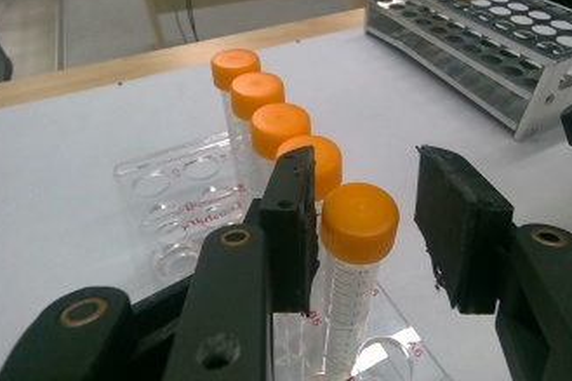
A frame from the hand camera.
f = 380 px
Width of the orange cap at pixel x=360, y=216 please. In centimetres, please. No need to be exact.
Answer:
Somewhere near 2 cm.
